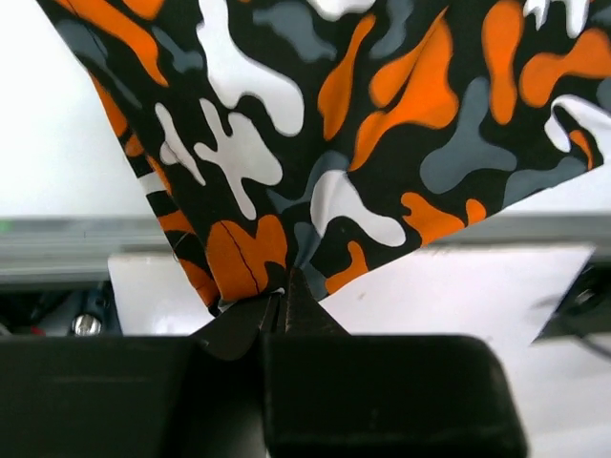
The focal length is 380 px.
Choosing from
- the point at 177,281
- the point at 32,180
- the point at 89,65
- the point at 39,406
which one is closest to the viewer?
the point at 39,406

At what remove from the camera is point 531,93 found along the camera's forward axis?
21.5 centimetres

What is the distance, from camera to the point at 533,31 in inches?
7.85

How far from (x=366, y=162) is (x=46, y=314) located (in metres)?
0.25

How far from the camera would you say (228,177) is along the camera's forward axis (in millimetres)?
211

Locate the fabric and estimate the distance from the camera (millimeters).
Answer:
(315, 143), 213 millimeters

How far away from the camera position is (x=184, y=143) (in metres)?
0.20

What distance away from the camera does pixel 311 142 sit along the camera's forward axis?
0.21 meters

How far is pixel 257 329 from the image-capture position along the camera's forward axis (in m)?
0.08

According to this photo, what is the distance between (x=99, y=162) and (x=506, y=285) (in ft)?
1.13

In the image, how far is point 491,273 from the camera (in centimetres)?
32.9

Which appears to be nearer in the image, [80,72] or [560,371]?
[80,72]

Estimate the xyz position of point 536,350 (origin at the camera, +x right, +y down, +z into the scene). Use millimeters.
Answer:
(263, 131, 412)

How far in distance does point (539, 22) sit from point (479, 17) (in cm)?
3.5

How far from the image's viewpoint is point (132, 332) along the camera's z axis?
0.29 meters

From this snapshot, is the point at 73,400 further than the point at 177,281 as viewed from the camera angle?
No

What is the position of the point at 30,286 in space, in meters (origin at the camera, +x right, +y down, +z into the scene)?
(-0.187, 0.038, 0.258)

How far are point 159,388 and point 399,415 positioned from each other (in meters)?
0.02
